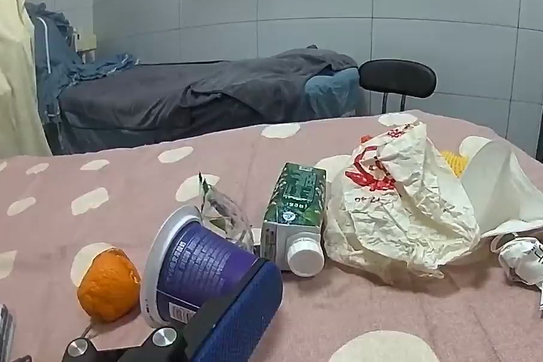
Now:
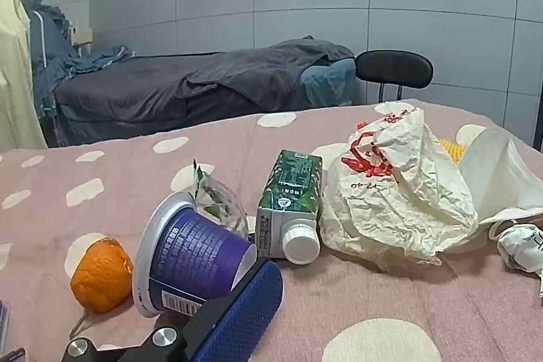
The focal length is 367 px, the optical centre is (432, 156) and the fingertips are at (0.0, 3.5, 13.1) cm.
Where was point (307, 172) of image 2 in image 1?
[312, 185]
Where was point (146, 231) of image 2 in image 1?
[153, 244]
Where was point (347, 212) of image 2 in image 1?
[351, 225]
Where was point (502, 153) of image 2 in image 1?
[504, 165]
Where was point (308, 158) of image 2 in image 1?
[312, 170]
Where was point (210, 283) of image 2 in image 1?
[217, 295]
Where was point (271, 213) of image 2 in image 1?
[276, 227]
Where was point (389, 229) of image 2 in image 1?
[392, 243]
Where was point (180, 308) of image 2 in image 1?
[187, 319]
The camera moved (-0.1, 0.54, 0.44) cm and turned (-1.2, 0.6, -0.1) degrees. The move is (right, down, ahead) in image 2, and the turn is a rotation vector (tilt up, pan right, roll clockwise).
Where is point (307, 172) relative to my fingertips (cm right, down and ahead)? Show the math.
In image 1: (312, 185)
Lens distortion: small
With the camera's turn undone = (312, 185) rotated by (1.2, -0.6, 0.1) degrees = (308, 177)
Parallax in y = 177 − 172 = 5 px, too small to triangulate
Estimated depth ≈ 31.4 cm
Right of the camera ≈ -11.1 cm
Down from the camera ≈ 1.4 cm
Offset = (right, down, depth) − fingertips = (-11.1, 1.4, 31.4) − (0.0, 3.5, 13.1) = (-11.1, -2.1, 18.3) cm
Would the fingertips close on that exact spot? no
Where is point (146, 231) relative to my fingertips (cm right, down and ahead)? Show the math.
In image 1: (153, 244)
Lens distortion: too large to triangulate
Estimated depth ≈ 16.2 cm
Right of the camera ≈ -16.7 cm
Down from the camera ≈ 4.4 cm
Offset = (right, down, depth) − fingertips = (-16.7, 4.4, 16.2) − (0.0, 3.5, 13.1) = (-16.7, 0.9, 3.1) cm
Would the fingertips close on that exact spot? no
